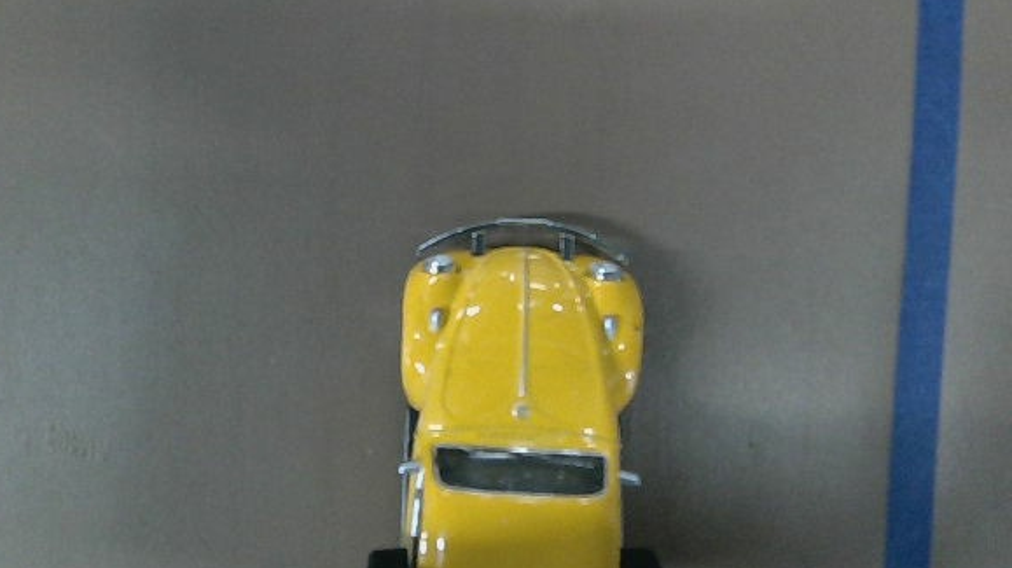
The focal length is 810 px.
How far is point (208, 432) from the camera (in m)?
0.183
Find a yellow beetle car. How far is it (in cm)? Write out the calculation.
Position in the image: (519, 308)
Edges: (401, 467), (619, 469)
Apparent size = √((619 - 401)² + (469 - 467)²) = 218 px
True size ≈ 4.0 cm
Depth = focal length × true size / apparent size = 810 × 4.0 / 218 = 14.9 cm
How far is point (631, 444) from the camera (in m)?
0.182
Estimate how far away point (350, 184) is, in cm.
18.1
